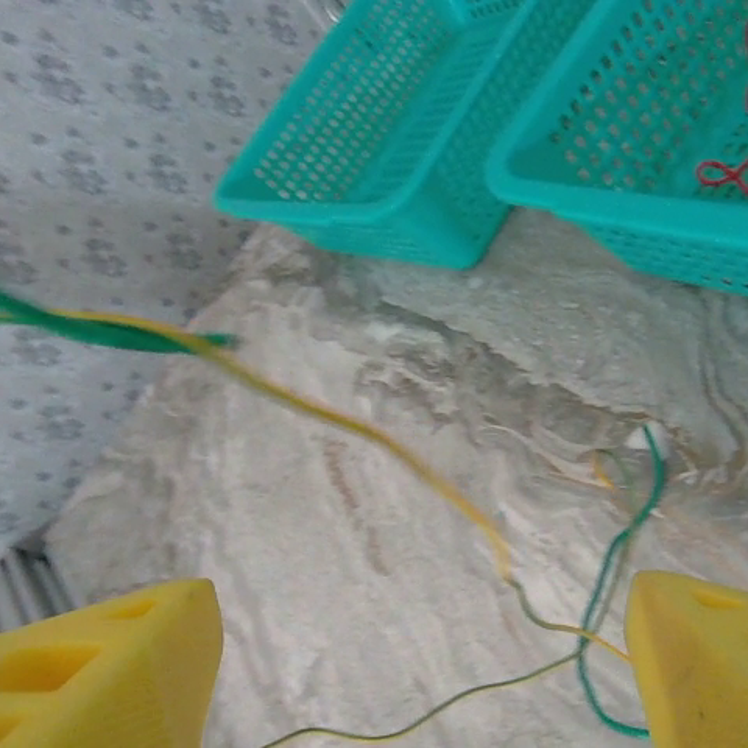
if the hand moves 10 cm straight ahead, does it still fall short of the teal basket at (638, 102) yes
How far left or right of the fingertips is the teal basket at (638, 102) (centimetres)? right by 12.4 cm
